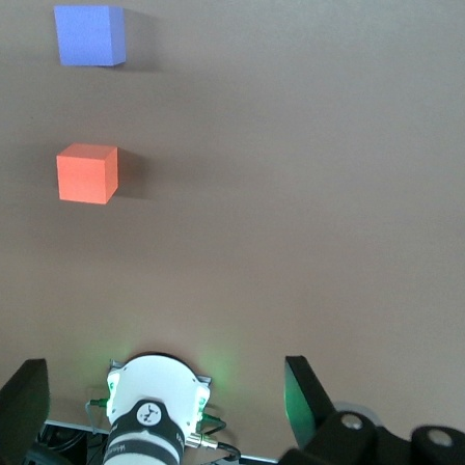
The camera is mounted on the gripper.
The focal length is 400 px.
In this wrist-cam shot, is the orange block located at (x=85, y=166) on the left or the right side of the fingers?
The answer is left.
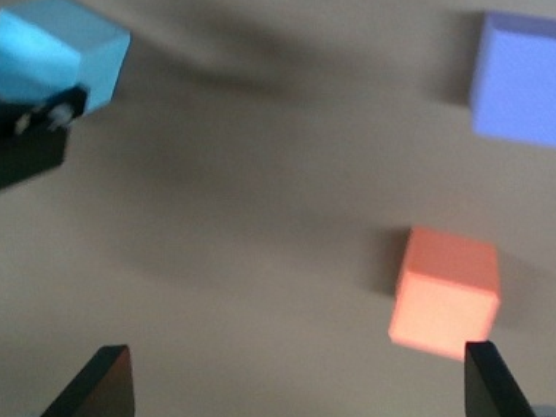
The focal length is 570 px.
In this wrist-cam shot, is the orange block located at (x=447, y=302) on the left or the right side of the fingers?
The answer is right.
